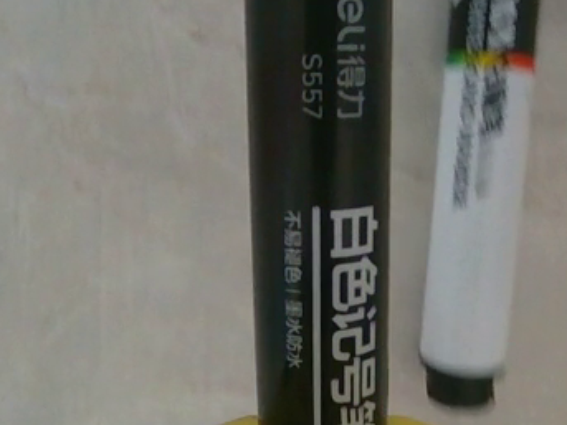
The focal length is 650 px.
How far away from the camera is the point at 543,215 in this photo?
0.127 metres

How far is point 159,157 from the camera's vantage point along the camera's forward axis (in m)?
0.130

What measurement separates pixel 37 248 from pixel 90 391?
0.106ft

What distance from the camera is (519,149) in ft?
0.370

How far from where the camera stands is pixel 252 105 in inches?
3.03

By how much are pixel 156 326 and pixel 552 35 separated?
98 millimetres

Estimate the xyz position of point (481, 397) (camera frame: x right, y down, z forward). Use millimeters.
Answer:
(37, 35, 120)

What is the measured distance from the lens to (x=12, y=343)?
5.50 inches

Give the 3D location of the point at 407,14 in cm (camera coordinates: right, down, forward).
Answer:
(2.4, -3.8, 12.2)

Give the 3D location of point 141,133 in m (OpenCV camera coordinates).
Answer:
(-0.028, -0.016, 0.129)

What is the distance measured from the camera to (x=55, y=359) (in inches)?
5.50

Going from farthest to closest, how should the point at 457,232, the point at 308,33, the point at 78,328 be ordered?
1. the point at 78,328
2. the point at 457,232
3. the point at 308,33

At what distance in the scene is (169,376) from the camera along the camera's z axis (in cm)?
13.9

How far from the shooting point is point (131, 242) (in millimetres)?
134

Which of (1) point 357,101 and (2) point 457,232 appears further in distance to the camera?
(2) point 457,232

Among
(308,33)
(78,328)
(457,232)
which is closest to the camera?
(308,33)

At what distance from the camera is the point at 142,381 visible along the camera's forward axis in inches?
5.49

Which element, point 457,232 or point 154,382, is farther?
point 154,382

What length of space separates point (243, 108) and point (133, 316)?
0.161 feet

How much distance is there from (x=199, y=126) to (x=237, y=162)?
0.033 feet

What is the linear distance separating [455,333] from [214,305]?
49 millimetres

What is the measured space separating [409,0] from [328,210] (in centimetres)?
6.5
